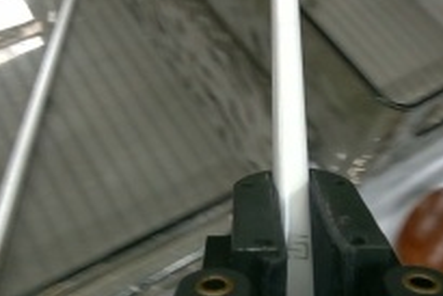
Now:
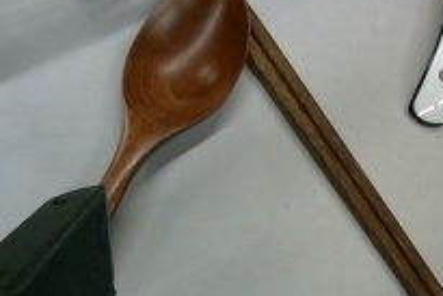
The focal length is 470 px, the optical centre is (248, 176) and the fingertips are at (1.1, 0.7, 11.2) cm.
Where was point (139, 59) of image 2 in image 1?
[406, 252]
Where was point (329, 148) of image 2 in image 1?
out of view
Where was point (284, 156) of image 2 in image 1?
out of view
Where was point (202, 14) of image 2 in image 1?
out of view
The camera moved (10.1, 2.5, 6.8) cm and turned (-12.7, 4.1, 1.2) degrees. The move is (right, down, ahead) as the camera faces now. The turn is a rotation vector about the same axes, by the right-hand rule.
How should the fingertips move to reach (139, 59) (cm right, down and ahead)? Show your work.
Match in image 1: (406, 252)
Lens distortion: small
Corrected for the turn = (406, 252) rotated by (12.7, -4.1, -1.2) degrees = (368, 144)
Shift in x = 368 - 139 = 229 px
Pixels from centre = 368 - 248 = 120 px
Depth = (focal length × move right - pixels from centre × move ahead) / shift = (470 × 10.1 - 120 × 6.8) / 229 = (4747 - 816) / 229 = 3931 / 229 = 17.2 cm
Right of the camera = (x - centre x) × depth / focal length = (139 - 248) × 17.2 / 470 = -4.0 cm
Down from the camera = (y - centre y) × depth / focal length = (59 - 176) × 17.2 / 470 = -4.3 cm
Offset = (right, down, depth) - fingertips = (-4.0, -4.3, 17.2) - (1.1, 0.7, 11.2) = (-5.1, -5.0, 6.0) cm
Between the fingers? no
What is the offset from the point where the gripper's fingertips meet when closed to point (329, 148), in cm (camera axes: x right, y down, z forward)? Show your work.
Match in image 1: out of view, so can't triangulate
Depth by eye ≈ 18.2 cm
Right of the camera = (x - centre x) × depth / focal length = (329 - 248) × 18.2 / 470 = 3.1 cm
Down from the camera = (y - centre y) × depth / focal length = (148 - 176) × 18.2 / 470 = -1.1 cm
Offset = (right, down, depth) - fingertips = (3.1, -1.1, 18.2) - (1.1, 0.7, 11.2) = (2.0, -1.8, 7.0) cm
Between the fingers? no
